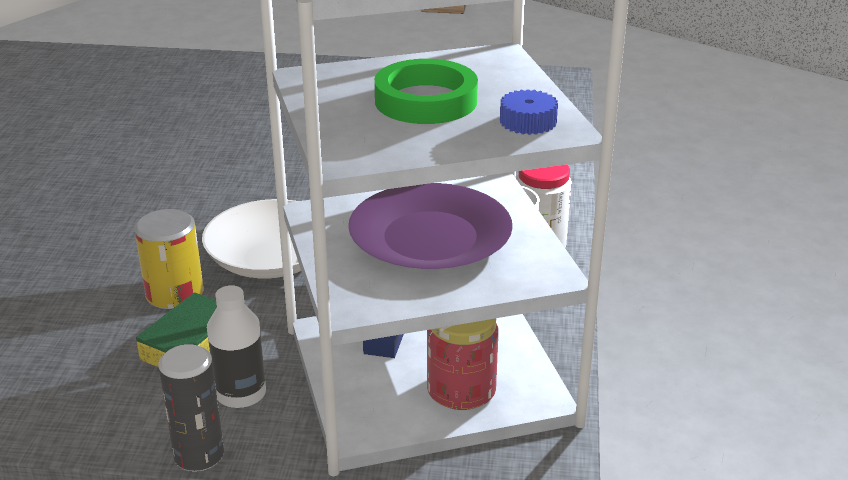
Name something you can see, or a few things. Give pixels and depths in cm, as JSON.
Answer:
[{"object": "can", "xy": [191, 407], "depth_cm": 111.4}, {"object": "bottle", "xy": [236, 350], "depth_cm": 120.8}]

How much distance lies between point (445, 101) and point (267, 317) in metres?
0.460

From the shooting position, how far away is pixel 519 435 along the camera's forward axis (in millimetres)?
1210

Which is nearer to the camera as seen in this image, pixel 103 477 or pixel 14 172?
pixel 103 477

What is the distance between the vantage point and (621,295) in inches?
106.08

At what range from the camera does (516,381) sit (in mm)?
1262

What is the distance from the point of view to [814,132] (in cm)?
342.9

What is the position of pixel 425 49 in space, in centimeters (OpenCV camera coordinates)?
(0.5, -68.7, 398.7)

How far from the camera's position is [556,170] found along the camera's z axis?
4.793 feet

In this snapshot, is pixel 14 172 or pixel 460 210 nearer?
pixel 460 210

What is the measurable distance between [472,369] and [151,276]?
45.0 centimetres

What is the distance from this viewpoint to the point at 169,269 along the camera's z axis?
4.504 ft

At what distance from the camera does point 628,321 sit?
2.605m

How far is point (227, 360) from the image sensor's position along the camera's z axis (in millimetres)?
1214

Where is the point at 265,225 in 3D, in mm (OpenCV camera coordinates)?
(-223, -20, 1555)

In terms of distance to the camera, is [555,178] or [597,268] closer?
[597,268]

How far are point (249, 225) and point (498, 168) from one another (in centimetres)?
61.7

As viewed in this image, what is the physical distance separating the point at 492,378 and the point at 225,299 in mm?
303
